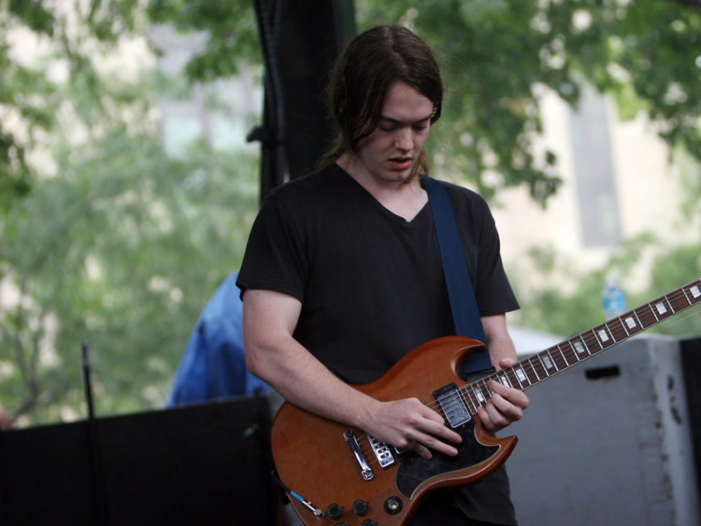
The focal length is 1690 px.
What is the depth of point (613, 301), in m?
10.453
